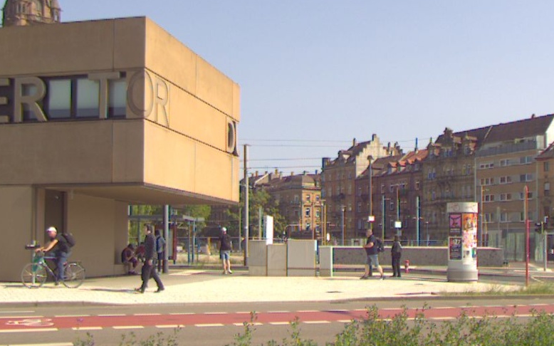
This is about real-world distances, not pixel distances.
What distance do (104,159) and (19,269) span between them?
4168 mm

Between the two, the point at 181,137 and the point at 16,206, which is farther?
the point at 181,137

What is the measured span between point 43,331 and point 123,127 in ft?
35.5

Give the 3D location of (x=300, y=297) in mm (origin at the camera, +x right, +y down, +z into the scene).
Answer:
(592, 3011, 17438)

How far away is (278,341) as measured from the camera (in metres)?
9.94

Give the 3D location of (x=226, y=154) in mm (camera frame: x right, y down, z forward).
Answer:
(-1996, -702, 27889)

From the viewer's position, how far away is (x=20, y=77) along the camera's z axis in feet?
70.9

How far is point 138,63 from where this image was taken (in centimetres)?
2065

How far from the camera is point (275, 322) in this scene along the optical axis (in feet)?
39.4

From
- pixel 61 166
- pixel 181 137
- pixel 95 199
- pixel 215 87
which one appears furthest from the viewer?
pixel 215 87

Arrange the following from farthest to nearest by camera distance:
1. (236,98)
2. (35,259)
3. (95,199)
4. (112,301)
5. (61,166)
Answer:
(236,98) > (95,199) > (61,166) > (35,259) > (112,301)

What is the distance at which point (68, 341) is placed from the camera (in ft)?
31.7

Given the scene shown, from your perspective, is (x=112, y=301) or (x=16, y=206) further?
(x=16, y=206)

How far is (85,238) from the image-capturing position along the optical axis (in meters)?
24.1

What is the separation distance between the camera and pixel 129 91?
67.4 ft

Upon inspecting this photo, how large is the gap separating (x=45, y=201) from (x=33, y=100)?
3050 mm

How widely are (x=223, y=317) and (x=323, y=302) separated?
347 centimetres

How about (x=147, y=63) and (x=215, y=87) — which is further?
(x=215, y=87)

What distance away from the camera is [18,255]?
20997 mm

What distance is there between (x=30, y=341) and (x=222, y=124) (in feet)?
61.9

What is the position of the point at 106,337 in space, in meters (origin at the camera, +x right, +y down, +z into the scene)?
(-2.40, 2.23, 9.75)

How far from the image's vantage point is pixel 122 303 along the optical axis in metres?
15.0

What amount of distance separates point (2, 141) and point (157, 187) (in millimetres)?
4882
